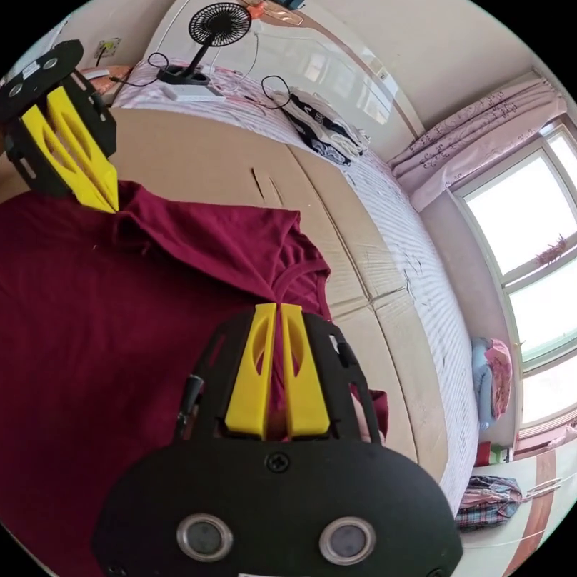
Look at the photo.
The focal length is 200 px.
Operator: For the spot at (x=153, y=281) and the spot at (x=435, y=168), whose distance to the camera is larger?
Robot: The spot at (x=435, y=168) is further.
Operator: The spot at (x=203, y=216) — depth? Report lengths in m.
Robot: About 0.244 meters from the camera.
Operator: what is distance of the spot at (x=224, y=263) to the camera
Report lengths in m.
Robot: About 0.237 meters from the camera.
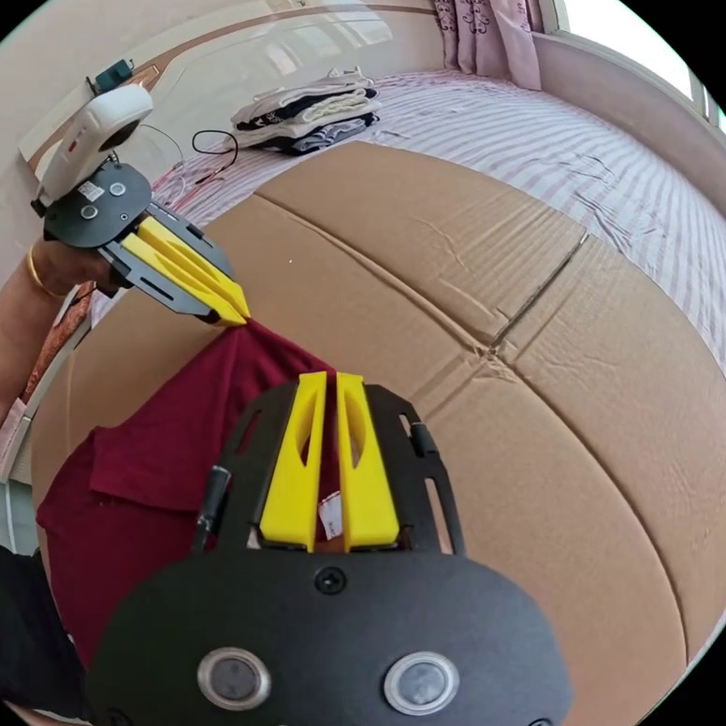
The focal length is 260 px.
Operator: For the spot at (x=242, y=341) and the spot at (x=112, y=332), whose distance to the camera is larger?
Robot: The spot at (x=112, y=332) is further.
Operator: The spot at (x=436, y=370) — depth? Report lengths in m.
Robot: About 0.229 meters from the camera.
Operator: what is distance of the spot at (x=407, y=215) to the camera
Report lengths in m.
Robot: About 0.335 meters from the camera.
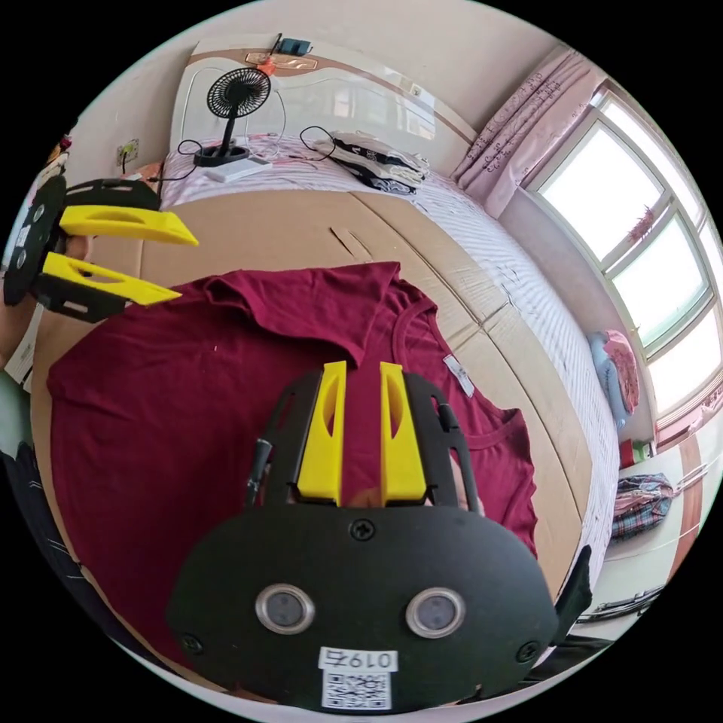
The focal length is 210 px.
Operator: For the spot at (x=530, y=320) and the spot at (x=435, y=332), whose distance to the camera is larger?
Robot: The spot at (x=530, y=320) is further.
Operator: The spot at (x=313, y=224) — depth? Report lengths in m.
Robot: About 0.380 meters from the camera.
Operator: what is distance of the spot at (x=416, y=248) to the camera
Report lengths in m.
Robot: About 0.488 meters from the camera.
